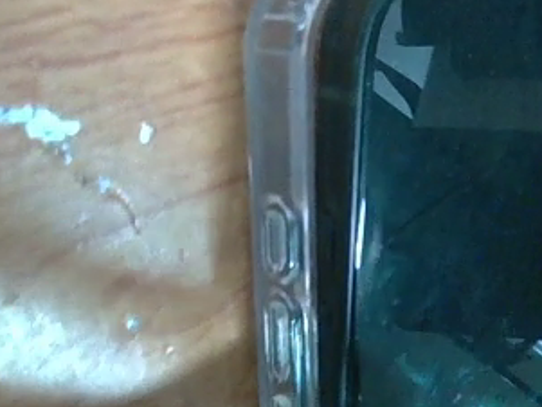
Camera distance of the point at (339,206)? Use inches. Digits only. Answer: 3.2
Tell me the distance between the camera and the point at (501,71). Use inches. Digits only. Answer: 3.4
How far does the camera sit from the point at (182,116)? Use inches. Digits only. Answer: 3.3
